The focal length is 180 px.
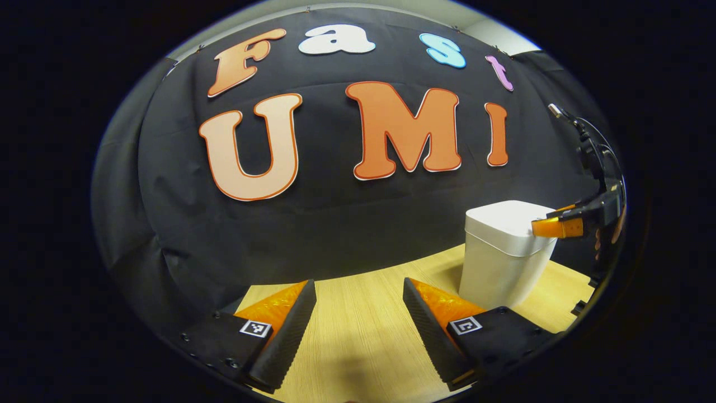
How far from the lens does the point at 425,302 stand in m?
0.098

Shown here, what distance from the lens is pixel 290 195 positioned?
0.448 m

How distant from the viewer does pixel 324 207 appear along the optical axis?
1.568 ft

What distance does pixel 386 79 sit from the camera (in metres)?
0.384

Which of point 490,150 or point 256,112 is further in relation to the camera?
point 490,150

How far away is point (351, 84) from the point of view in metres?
0.376

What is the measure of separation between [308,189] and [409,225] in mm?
325

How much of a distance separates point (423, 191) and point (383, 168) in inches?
6.11

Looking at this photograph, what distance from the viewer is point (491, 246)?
27.4 centimetres

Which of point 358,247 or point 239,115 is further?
point 358,247

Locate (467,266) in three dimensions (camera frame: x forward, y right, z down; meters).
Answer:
(0.365, 0.277, 0.172)

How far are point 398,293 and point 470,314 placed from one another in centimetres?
48.9

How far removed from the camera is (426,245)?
58.1cm

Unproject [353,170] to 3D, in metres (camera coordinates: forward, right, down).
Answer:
(0.454, -0.009, -0.104)

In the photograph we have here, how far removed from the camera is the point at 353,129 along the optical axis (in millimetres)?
418

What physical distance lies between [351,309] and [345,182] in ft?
1.361

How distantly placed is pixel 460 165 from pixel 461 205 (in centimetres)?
16.2

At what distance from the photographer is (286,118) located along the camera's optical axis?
0.379 meters

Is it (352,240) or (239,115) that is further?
(352,240)

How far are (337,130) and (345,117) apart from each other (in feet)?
0.146

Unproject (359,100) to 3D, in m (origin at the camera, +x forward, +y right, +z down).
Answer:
(0.393, 0.007, -0.314)
